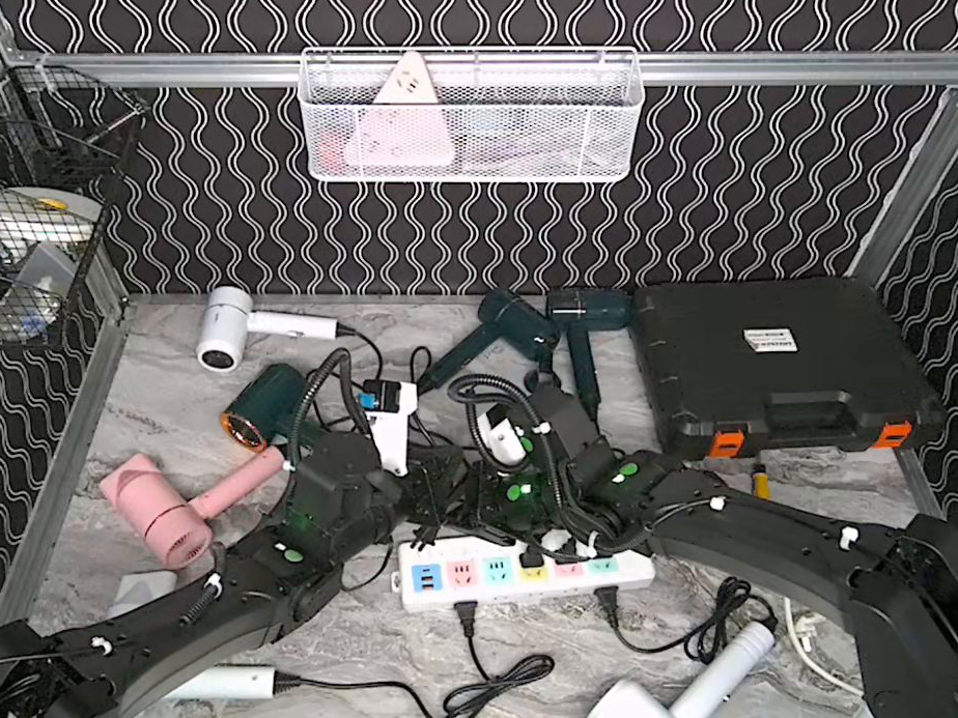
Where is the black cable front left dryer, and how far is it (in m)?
(533, 668), 0.849 m
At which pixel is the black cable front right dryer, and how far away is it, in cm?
(703, 640), 87.7 cm
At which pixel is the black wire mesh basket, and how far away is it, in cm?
(4, 234), 83.1 cm
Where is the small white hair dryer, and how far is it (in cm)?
(230, 314), 114.3 cm
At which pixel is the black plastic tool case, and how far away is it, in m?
(782, 365), 1.073 m
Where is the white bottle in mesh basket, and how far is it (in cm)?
(27, 309), 84.1 cm
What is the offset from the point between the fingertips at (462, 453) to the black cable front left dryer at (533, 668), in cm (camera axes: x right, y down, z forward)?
7.8, 23.8, 1.8
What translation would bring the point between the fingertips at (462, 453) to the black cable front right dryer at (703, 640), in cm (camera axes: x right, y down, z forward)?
27.4, 21.7, 4.6
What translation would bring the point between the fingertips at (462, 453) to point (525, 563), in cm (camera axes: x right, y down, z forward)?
7.6, 13.8, 8.6
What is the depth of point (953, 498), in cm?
102.7
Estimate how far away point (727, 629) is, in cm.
89.1
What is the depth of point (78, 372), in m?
1.178
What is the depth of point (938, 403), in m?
1.020
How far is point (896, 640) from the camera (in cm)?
45.3
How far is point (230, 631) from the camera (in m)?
0.561
